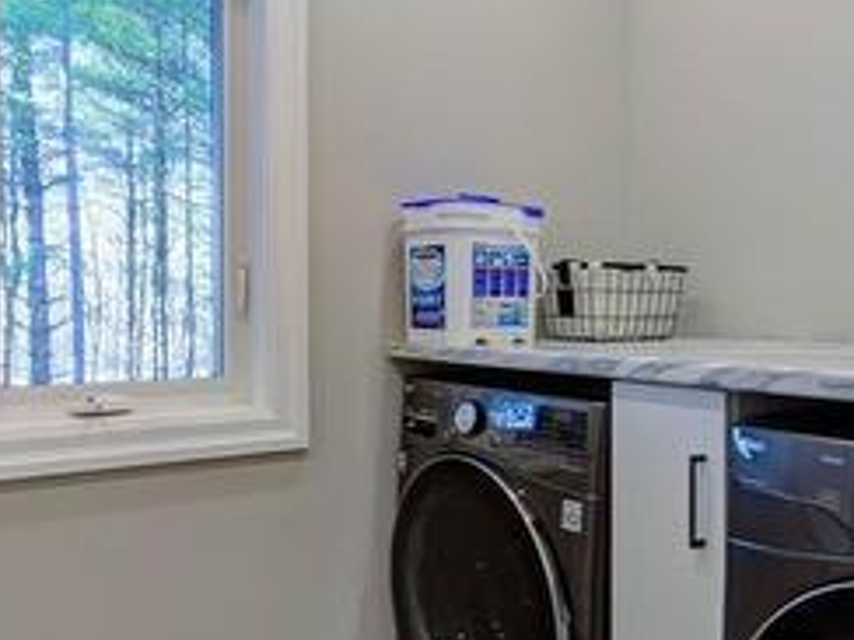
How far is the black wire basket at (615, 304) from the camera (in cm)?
189.5
